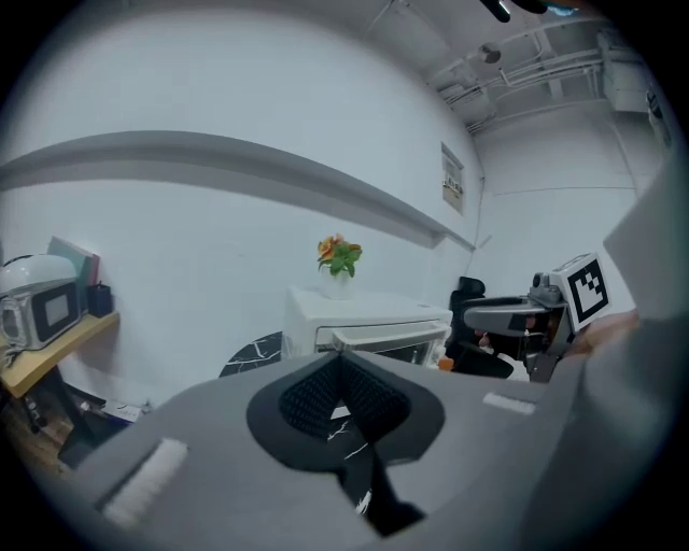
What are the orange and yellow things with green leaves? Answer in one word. Flowers
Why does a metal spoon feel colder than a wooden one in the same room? Metal conducts heat away from your hand faster than wood does.
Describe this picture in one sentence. A wide-angle view past a dark gripper shows a white-walled room with a white appliance or cabinet in the middle, a table on the left and a black-and-white square marker on the right.
What depth does the camera see the spot at pixel (357, 251) at? Measure in cm. 34.2 cm
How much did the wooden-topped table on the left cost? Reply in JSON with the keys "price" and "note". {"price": null, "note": "The photo doesn't show what the table cost."}
